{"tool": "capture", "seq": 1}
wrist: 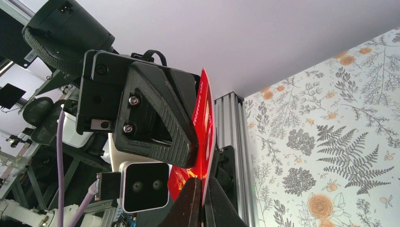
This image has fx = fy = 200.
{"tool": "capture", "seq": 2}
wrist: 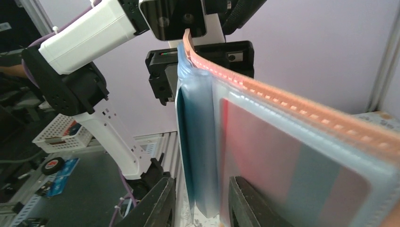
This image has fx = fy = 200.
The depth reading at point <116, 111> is 782 millimeters.
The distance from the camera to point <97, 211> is 594 millimeters.
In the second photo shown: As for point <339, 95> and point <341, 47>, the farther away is point <339, 95>.
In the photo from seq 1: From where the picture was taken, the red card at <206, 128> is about 92 millimeters away.
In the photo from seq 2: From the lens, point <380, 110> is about 711 millimeters away.
